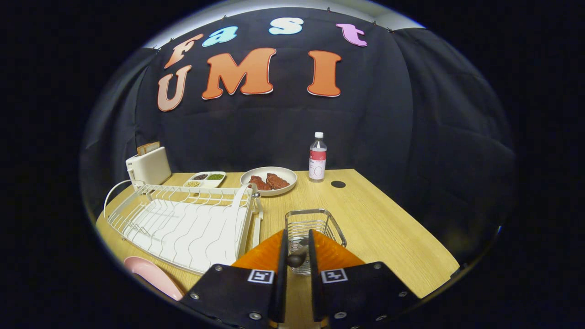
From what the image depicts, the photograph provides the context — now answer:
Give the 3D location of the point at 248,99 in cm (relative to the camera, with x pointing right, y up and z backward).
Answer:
(-20.3, 34.4, -54.2)

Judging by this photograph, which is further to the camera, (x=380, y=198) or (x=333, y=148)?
(x=333, y=148)

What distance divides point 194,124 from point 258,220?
60.2 cm

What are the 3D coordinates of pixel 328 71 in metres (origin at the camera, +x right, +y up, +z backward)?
(0.145, 0.514, -0.518)

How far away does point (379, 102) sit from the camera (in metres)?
0.579

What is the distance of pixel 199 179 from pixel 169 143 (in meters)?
0.393

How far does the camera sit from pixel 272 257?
92mm

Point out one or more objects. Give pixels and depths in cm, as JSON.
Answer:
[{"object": "wooden table", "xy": [388, 228], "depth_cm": 25.6}]

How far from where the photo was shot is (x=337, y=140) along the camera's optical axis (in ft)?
2.128

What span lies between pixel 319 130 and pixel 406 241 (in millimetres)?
568

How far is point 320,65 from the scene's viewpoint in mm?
503

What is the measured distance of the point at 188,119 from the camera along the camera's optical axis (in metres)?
0.544

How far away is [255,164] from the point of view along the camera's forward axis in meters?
0.657

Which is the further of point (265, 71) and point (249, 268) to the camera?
point (265, 71)

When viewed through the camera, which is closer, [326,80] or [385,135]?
[326,80]

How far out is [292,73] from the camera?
0.513 m

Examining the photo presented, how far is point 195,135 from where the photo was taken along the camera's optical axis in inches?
22.78

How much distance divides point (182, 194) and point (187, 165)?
0.331 m
